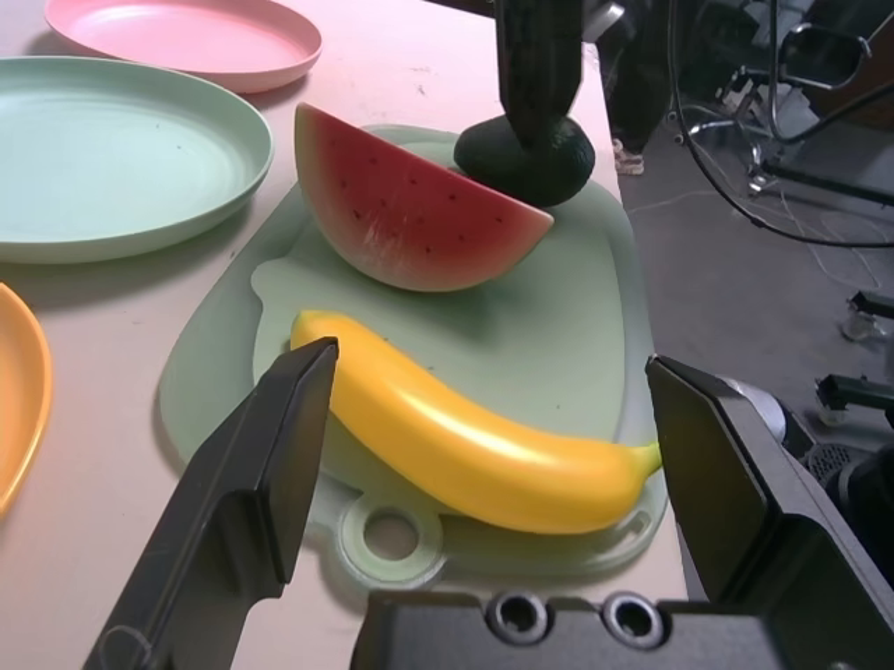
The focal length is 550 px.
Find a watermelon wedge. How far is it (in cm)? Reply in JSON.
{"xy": [411, 222], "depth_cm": 26.3}
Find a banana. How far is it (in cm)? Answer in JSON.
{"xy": [520, 478], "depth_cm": 18.0}
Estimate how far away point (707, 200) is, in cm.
238.5
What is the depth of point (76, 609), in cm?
15.8
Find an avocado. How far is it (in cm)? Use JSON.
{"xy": [545, 173], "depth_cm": 33.5}
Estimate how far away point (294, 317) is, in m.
0.256
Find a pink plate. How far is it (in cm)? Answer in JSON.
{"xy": [246, 45], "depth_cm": 47.3}
